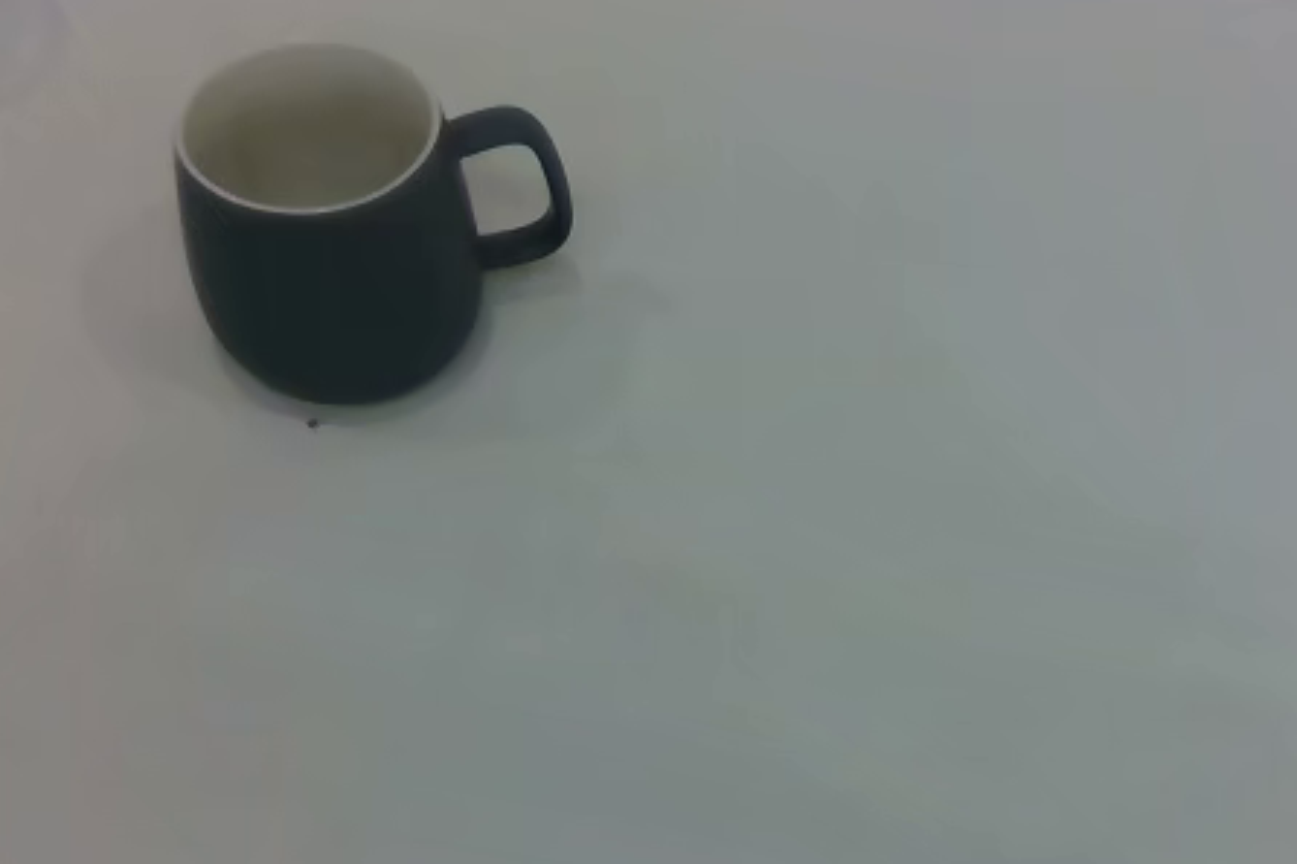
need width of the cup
About 130mm, judging by the image.

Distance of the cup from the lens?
About 533mm from the camera.

